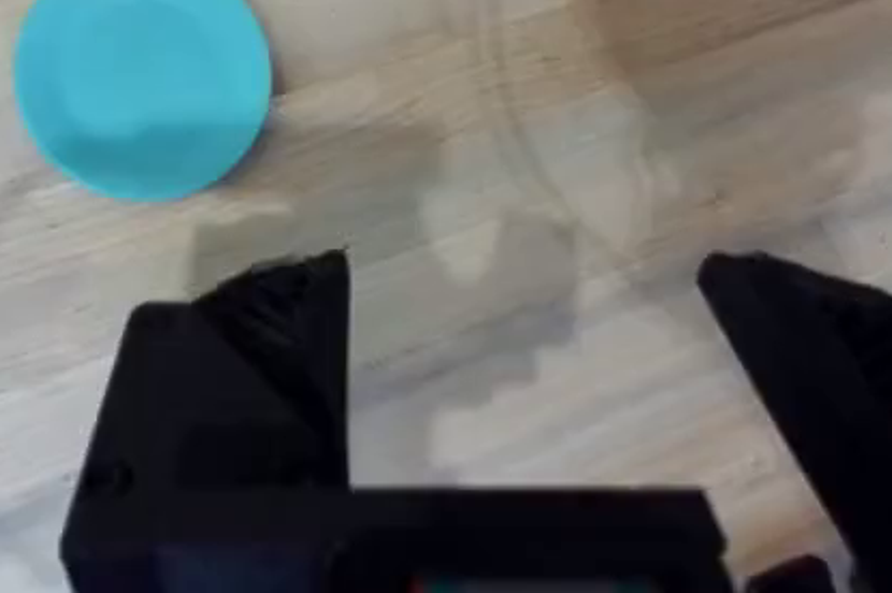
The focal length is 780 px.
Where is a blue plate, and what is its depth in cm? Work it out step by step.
Pixel: (142, 48)
Edge pixels: (16, 76), (269, 76)
Apparent size = 269 - 16 = 253 px
Physical size ~ 11.4 cm
Depth = focal length * physical size / apparent size = 780 * 11.4 / 253 = 35.1 cm
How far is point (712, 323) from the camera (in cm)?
40.9
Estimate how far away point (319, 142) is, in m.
0.380
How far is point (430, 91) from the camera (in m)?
0.388
